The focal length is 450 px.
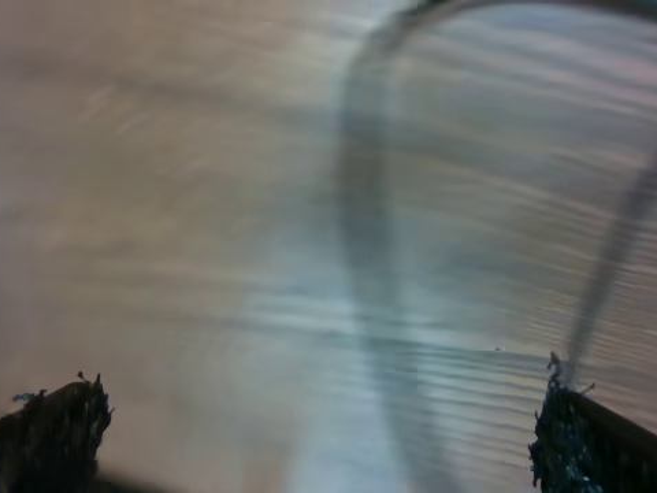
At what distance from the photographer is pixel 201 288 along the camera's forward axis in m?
0.251

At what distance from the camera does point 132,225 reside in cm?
24.6

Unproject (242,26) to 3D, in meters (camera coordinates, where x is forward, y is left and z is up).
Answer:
(0.192, 0.037, 0.096)

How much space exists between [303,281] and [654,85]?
6.74 inches

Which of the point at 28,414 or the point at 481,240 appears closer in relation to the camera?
the point at 28,414

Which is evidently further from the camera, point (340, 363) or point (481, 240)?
point (340, 363)

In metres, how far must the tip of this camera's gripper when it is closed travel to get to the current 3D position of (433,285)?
0.133

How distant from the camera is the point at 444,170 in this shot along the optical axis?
0.195 meters

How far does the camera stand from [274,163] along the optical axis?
213mm

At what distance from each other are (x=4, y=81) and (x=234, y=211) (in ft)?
0.462

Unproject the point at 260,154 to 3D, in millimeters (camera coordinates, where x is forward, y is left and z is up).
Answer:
(212, 32, 44)

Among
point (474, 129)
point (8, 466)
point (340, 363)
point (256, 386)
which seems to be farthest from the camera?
point (256, 386)

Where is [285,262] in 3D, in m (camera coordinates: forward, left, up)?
(0.232, 0.022, -0.008)

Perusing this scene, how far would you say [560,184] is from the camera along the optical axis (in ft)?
0.610

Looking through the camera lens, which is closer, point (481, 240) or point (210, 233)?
point (481, 240)

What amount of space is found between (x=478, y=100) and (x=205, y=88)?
12.2 cm

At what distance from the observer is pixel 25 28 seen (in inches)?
8.51

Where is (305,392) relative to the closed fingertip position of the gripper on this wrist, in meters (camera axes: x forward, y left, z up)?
(0.167, 0.013, -0.052)

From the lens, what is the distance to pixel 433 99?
0.608 feet

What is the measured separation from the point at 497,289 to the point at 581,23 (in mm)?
114

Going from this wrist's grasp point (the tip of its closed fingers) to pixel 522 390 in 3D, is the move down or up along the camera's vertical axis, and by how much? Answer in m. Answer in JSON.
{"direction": "down", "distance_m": 0.040}

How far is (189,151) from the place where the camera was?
8.68 inches

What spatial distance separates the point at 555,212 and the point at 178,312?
0.207 metres

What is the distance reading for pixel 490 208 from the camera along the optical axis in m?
0.197

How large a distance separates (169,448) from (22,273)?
0.154 metres

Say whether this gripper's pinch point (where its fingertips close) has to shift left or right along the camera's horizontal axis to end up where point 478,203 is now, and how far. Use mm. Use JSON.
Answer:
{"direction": "right", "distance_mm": 67}

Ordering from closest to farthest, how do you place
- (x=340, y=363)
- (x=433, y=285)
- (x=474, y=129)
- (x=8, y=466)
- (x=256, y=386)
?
1. (x=8, y=466)
2. (x=474, y=129)
3. (x=433, y=285)
4. (x=340, y=363)
5. (x=256, y=386)
